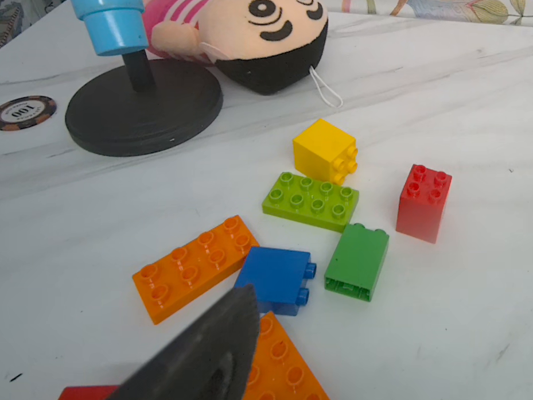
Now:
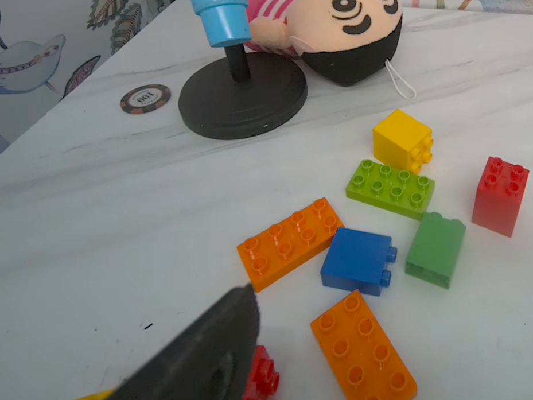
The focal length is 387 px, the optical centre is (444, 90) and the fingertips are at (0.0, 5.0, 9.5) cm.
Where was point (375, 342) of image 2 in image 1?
[288, 365]
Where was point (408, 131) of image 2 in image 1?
[331, 141]
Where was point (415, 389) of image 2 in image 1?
out of view
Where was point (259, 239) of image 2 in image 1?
[159, 265]
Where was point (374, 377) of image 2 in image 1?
out of view
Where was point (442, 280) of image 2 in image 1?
[363, 293]
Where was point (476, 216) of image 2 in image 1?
[400, 224]
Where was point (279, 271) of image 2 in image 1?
[182, 299]
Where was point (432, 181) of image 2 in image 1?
[355, 191]
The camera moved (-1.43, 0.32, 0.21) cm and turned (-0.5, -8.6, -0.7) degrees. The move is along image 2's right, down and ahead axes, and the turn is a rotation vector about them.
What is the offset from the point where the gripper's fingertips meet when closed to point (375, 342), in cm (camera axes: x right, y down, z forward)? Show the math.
Match in image 1: (288, 365)
Lens distortion: small
With the camera's turn undone = (288, 365) rotated by (0.5, 8.6, 0.7) degrees = (350, 346)
Shift in x = 350 - 375 = -25 px
Pixels from centre = 350 - 444 = -94 px
Depth = (focal length · move right - pixels from centre · move ahead) / shift = (387 · (-1.43) - (-94) · 0.21) / (-25) = (-553.41 - (-19.74)) / (-25) = -533.67 / (-25) = 21.3 cm
Right of the camera ≈ -3.8 cm
Down from the camera ≈ 13.0 cm
Offset = (right, down, depth) - fingertips = (-3.8, 13.0, 21.3) - (0.0, 5.0, 9.5) = (-3.8, 8.0, 11.8) cm
Would the fingertips close on that exact spot? no
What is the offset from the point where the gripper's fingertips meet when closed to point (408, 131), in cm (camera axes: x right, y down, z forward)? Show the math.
Match in image 1: (331, 141)
Lens distortion: small
With the camera's turn undone = (331, 141) rotated by (0.5, 8.6, 0.7) degrees = (391, 135)
Shift in x = 391 - 408 = -17 px
Pixels from centre = 391 - 444 = -53 px
Depth = (focal length · move right - pixels from centre · move ahead) / shift = (387 · (-1.43) - (-53) · 0.21) / (-17) = (-553.41 - (-11.13)) / (-17) = -542.28 / (-17) = 31.9 cm
Right of the camera ≈ -3.0 cm
Down from the camera ≈ 3.2 cm
Offset = (right, down, depth) - fingertips = (-3.0, 3.2, 31.9) - (0.0, 5.0, 9.5) = (-3.0, -1.8, 22.4) cm
Would the fingertips close on that exact spot? no
